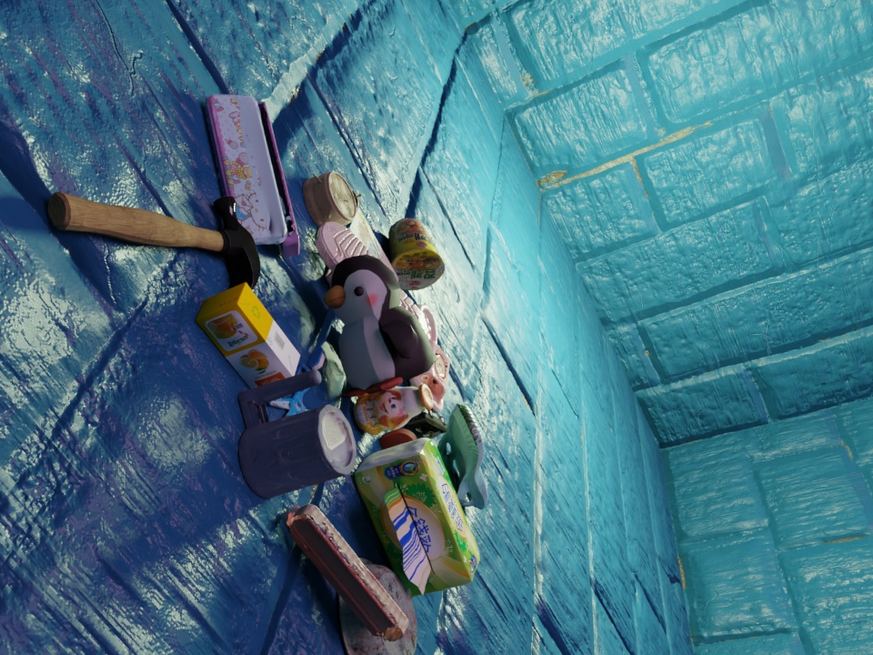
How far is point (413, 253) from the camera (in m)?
1.440
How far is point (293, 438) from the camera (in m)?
0.880
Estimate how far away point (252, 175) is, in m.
1.077
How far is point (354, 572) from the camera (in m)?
0.911
